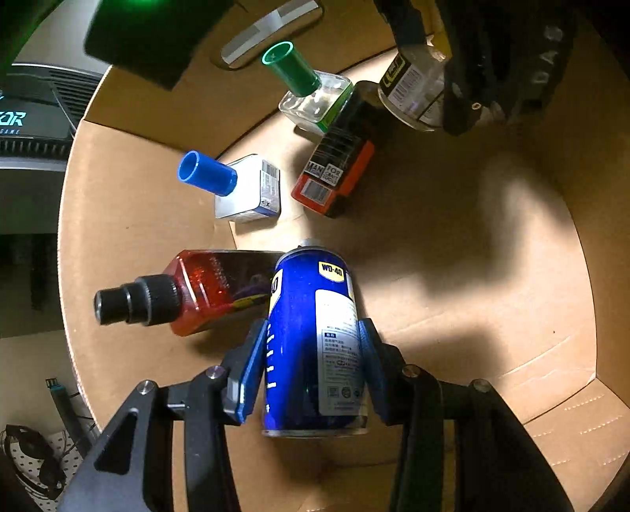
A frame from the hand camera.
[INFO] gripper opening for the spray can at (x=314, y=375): 4.0 centimetres
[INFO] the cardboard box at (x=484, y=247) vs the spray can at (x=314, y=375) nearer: The spray can
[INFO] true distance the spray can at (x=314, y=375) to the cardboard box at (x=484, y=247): 14.2 centimetres
